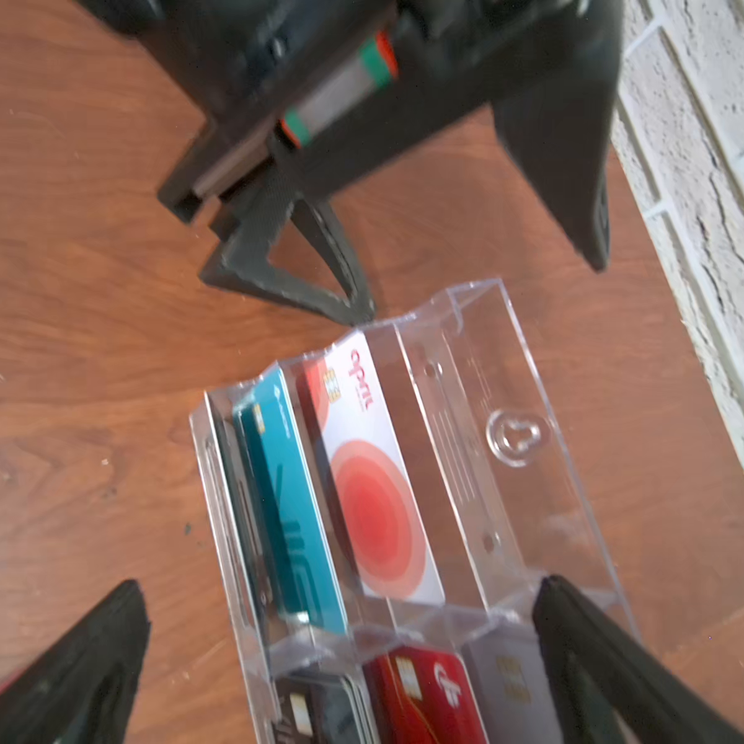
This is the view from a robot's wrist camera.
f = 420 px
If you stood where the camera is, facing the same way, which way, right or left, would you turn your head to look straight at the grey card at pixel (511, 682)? right
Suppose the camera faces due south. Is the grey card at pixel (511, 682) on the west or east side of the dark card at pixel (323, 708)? west
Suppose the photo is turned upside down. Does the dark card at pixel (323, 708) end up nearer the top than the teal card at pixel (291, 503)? yes
